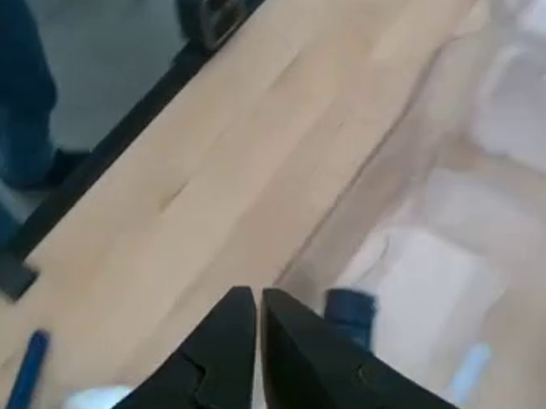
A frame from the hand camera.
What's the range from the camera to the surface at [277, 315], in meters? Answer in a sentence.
The estimated depth of the surface at [277, 315] from the camera is 0.089 meters.
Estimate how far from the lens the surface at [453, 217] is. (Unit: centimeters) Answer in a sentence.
The surface at [453, 217] lies at roughly 35.0 centimeters from the camera.
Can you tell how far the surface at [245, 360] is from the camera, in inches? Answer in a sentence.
The distance between the lens and the surface at [245, 360] is 2.8 inches.
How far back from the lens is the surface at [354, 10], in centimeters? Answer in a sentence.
The distance between the lens and the surface at [354, 10] is 44.7 centimeters.
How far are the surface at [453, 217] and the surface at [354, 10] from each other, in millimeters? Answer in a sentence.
The vector from the surface at [453, 217] to the surface at [354, 10] has a length of 200 millimeters.
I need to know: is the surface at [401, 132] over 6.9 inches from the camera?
Yes
